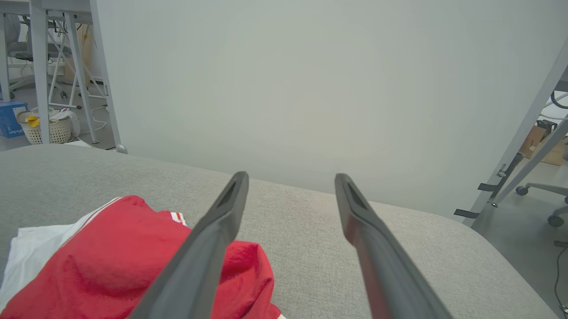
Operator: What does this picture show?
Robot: A two-fingered gripper is held over a grey surface with a crumpled red and white cloth on it, in front of a plain pale panel.
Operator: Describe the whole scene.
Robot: Two dark gripper fingers reach over a grey tabletop, where a crumpled red cloth with some white lies on the left. A large pale panel stands behind the table. Past its sides, parts of a room can be seen, with table legs and a basket on the left and the wheeled base of a chair on the right.
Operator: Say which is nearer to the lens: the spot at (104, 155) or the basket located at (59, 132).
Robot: the spot at (104, 155)
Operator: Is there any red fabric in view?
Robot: Yes, there is.
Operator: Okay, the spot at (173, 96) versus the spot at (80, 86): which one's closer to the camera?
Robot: the spot at (173, 96)
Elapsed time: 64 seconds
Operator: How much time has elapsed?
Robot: 64 seconds have elapsed.
